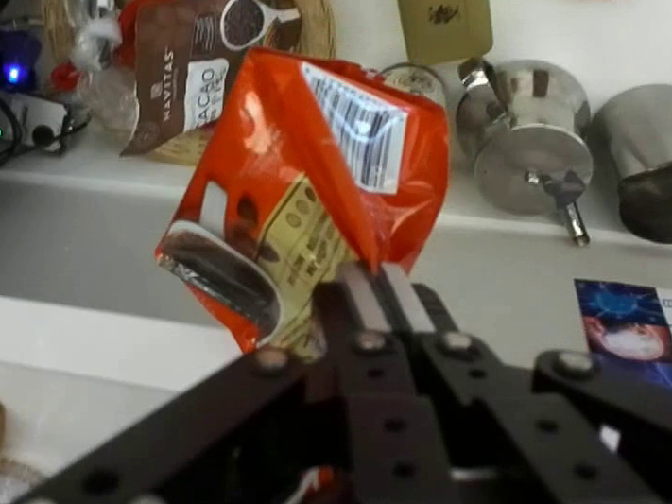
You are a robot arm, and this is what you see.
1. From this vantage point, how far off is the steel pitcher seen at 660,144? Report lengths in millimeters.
about 624mm
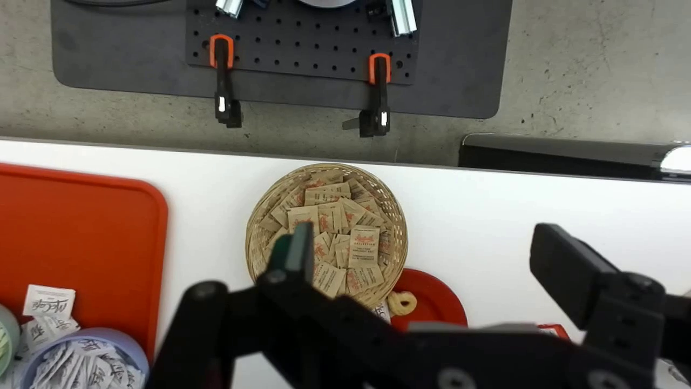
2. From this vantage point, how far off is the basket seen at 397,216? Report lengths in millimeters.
about 588mm
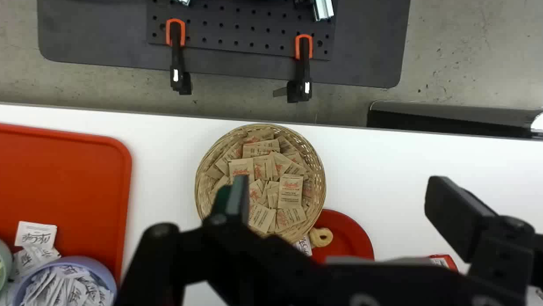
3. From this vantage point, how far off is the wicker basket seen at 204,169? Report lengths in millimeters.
about 554mm
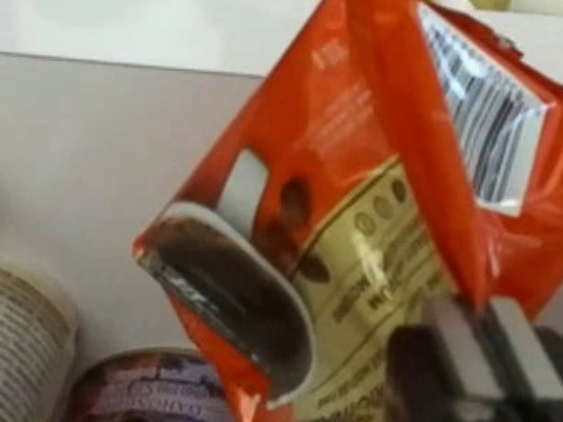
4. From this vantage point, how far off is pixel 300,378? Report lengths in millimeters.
about 188mm
